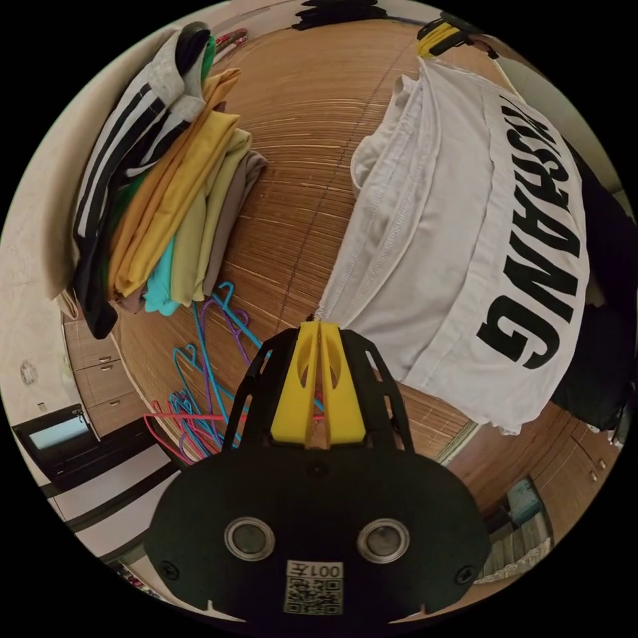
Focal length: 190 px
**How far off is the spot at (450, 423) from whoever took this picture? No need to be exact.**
about 189 mm

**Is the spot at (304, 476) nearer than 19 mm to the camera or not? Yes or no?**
no

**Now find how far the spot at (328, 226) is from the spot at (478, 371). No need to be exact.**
about 236 mm

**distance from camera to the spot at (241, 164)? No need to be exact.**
about 198 mm

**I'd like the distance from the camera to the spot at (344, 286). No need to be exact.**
about 191 mm

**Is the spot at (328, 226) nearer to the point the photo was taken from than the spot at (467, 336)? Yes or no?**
no

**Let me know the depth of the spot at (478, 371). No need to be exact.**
about 149 mm

